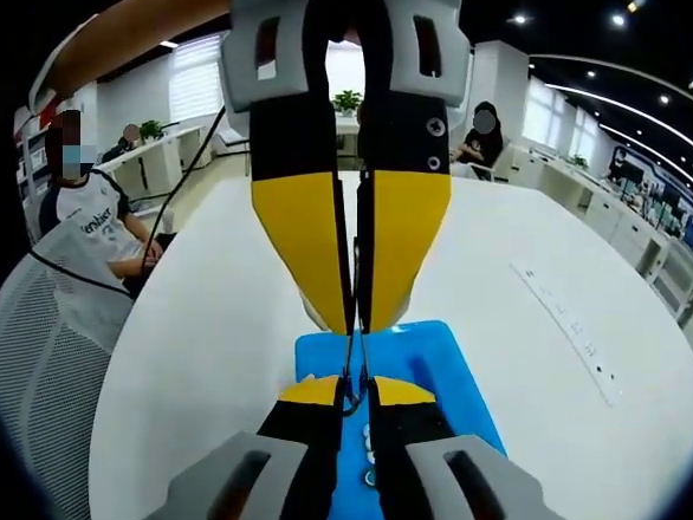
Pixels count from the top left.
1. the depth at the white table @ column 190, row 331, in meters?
0.229 meters.
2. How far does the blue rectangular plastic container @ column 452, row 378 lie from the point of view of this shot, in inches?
The camera is 6.5 inches from the blue rectangular plastic container @ column 452, row 378.
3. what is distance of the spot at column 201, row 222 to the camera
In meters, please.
It's roughly 0.427 meters from the lens.
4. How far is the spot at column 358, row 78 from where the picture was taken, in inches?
Depth: 119.0 inches.
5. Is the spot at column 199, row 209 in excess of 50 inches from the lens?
No
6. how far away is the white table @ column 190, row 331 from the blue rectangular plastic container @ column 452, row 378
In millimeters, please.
roughly 260 millimeters
